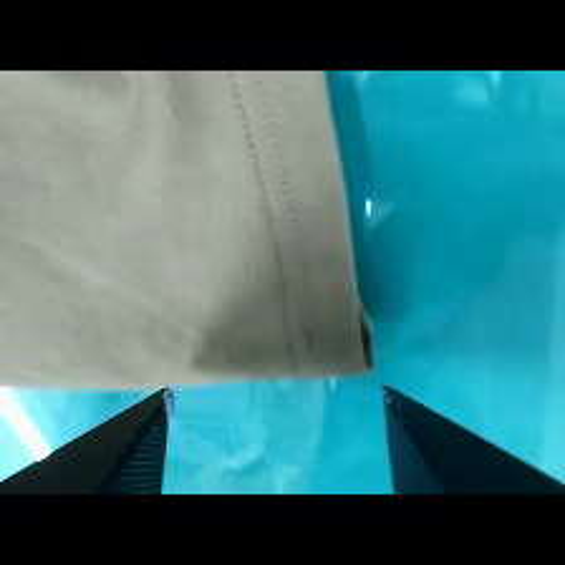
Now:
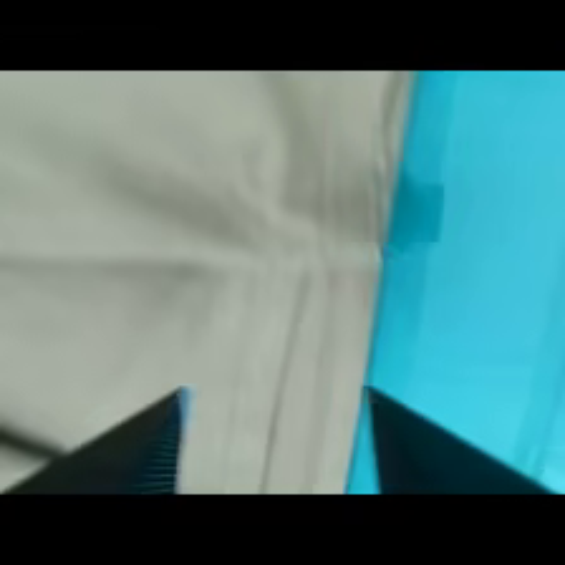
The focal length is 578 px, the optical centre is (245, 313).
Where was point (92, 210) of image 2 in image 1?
out of view
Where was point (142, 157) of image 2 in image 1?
out of view
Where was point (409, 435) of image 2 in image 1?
on the gripper
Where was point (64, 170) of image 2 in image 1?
out of view
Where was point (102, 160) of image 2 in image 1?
out of view
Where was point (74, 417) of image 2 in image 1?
out of view
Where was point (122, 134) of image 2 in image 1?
out of view
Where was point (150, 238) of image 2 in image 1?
out of view
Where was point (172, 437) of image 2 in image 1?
on the gripper
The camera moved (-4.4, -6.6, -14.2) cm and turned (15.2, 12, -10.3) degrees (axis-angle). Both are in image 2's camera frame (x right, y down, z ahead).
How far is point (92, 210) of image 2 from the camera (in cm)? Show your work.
Match in image 1: out of view, so can't triangulate
Estimated depth ≈ 26.0 cm
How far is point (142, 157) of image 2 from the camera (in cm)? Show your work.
Match in image 1: out of view, so can't triangulate
Estimated depth ≈ 25.3 cm
